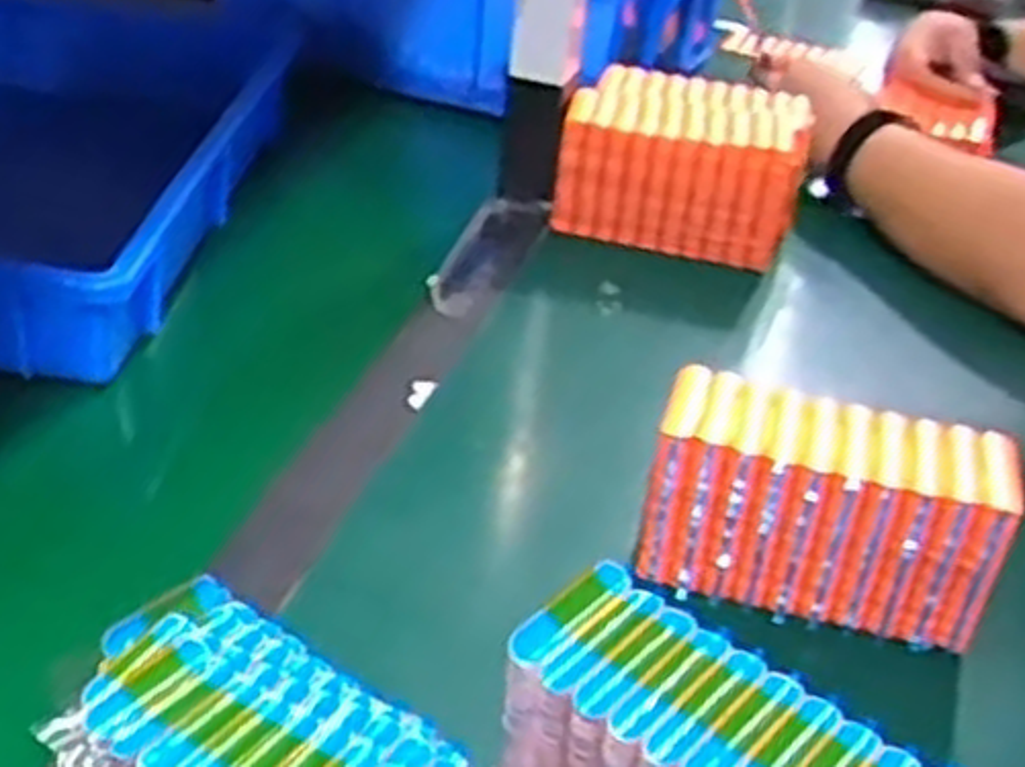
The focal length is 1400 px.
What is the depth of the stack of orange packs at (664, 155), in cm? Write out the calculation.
Endpoints: (562, 132), (804, 180)
Actual span ≈ 18.0 cm
Apparent span = √((804 - 562)² + (180 - 132)²) = 247 px
Distance = focal length × actual span / apparent span = 1400 × 18.0 / 247 = 102.0 cm
